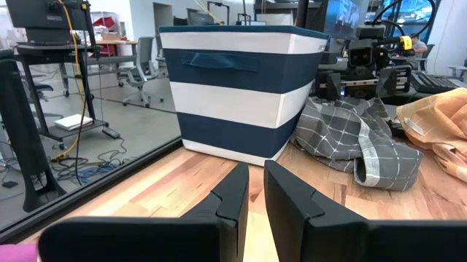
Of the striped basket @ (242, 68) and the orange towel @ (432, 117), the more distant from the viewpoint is the orange towel.
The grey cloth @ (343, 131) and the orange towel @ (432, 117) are 23.0 cm apart.
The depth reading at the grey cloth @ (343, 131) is 50.9 cm.
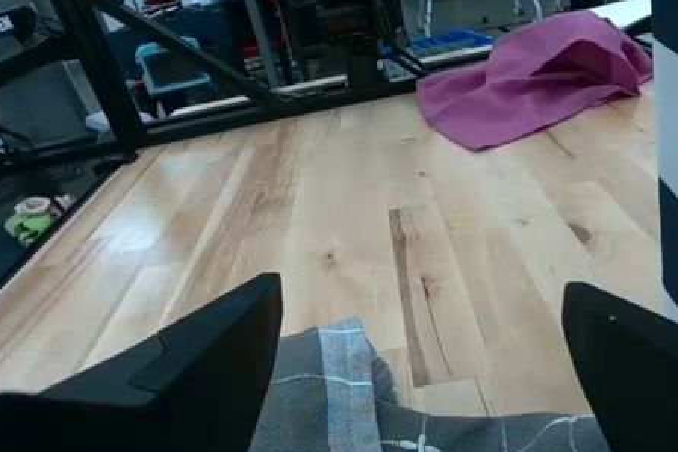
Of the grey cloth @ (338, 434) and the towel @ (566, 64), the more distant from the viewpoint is the towel.
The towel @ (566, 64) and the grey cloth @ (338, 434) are 42.7 cm apart.
